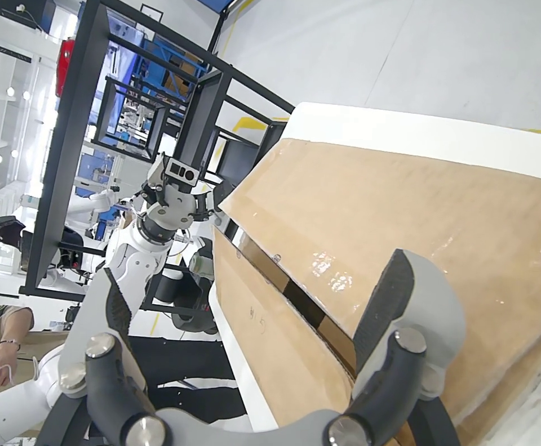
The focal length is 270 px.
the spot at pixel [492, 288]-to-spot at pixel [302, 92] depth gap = 1.729 m
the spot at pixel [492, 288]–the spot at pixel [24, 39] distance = 5.490 m
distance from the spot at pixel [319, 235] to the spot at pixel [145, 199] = 0.313 m
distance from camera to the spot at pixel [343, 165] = 0.243 m
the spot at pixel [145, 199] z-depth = 0.410 m
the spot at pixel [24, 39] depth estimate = 3.495 m
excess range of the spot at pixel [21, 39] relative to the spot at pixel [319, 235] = 3.291 m
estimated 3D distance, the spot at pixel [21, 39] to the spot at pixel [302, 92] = 4.315 m
